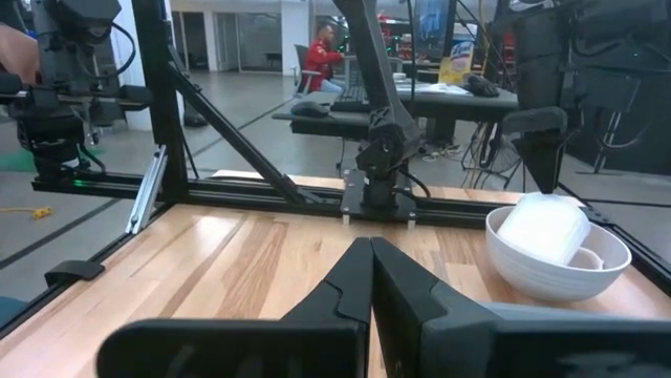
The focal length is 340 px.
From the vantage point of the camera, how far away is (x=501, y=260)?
408mm

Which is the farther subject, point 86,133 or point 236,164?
point 236,164

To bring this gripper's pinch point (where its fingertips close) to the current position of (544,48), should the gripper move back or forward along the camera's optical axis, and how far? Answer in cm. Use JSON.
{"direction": "forward", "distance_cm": 26.1}

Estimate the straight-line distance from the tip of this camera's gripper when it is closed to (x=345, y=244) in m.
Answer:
0.398

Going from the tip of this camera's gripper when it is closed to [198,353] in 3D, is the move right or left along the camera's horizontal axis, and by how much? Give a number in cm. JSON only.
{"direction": "left", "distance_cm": 2.5}

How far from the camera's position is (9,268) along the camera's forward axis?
1656 millimetres

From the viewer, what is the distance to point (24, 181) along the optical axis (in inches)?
102.48

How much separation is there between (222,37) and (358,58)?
492.7cm

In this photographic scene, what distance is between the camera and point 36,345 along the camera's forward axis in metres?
0.316

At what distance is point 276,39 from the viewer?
4660 mm

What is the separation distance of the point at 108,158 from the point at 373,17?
127.71 inches

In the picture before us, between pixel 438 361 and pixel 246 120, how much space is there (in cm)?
397.2

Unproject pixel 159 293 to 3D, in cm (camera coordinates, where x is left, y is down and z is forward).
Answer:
(20.3, 11.8, 38.8)

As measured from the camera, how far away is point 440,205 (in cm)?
59.3

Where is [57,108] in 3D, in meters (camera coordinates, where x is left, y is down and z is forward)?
(0.467, -0.137, 0.563)

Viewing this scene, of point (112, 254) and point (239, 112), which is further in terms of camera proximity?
point (239, 112)

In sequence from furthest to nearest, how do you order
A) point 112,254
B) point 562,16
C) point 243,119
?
point 243,119 → point 112,254 → point 562,16

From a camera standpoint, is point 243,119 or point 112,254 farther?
point 243,119

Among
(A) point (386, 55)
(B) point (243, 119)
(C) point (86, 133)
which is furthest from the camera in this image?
(B) point (243, 119)

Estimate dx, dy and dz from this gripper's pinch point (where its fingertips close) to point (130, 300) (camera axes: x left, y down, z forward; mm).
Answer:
(240, 104, 266)

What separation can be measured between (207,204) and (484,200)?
0.518 metres

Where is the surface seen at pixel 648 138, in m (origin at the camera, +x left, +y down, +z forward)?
(-2.912, -0.490, 3.141)

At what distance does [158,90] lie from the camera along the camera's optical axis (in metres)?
0.526

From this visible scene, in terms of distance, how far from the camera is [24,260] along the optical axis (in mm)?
1712

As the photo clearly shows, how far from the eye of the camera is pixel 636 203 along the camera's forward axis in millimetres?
2667

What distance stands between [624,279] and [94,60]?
82.1 cm

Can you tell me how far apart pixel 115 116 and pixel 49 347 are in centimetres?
34.9
